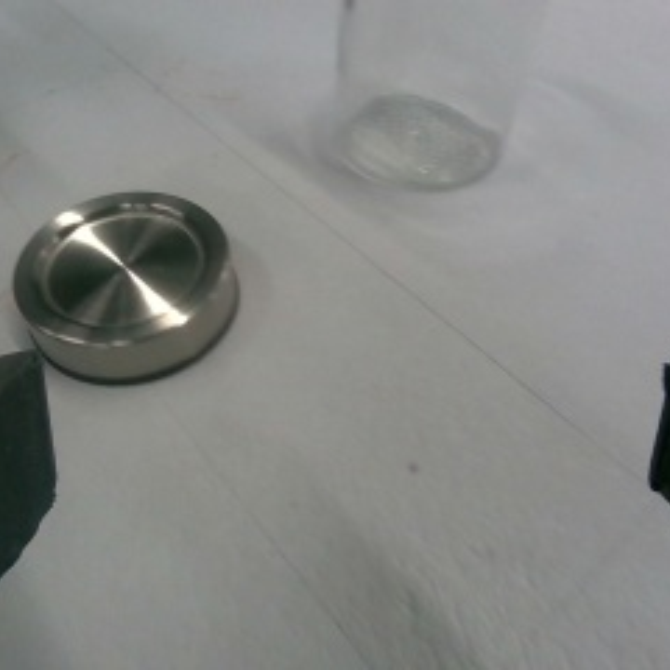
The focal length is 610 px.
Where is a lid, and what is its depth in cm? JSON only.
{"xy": [127, 283], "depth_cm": 19.7}
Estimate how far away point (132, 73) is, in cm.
31.1
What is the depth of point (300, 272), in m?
0.22
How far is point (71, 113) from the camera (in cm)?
28.9
